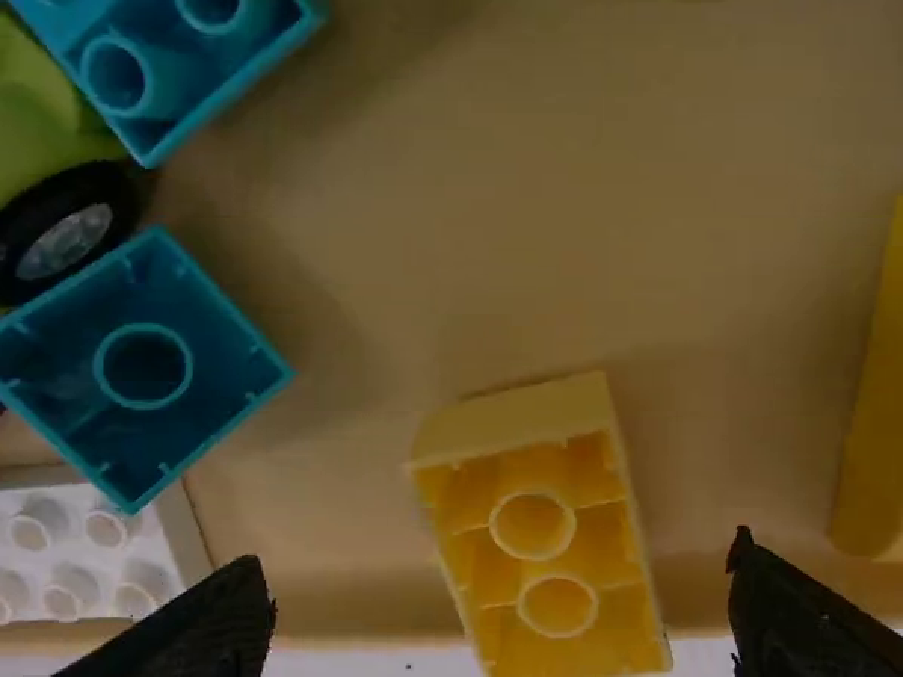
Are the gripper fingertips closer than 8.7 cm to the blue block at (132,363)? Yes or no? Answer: Yes
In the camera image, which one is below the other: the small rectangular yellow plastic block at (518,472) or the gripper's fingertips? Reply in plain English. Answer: The gripper's fingertips appear below the small rectangular yellow plastic block at (518,472) in the camera image.
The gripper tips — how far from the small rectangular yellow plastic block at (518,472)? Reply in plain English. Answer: Straight-line range from the fingertips to the small rectangular yellow plastic block at (518,472): 19 mm.
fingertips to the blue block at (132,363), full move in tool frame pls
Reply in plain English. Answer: The fingertips will meet the blue block at (132,363) after a gripper-frame move of 57 mm left, 34 mm up and 12 mm forward.
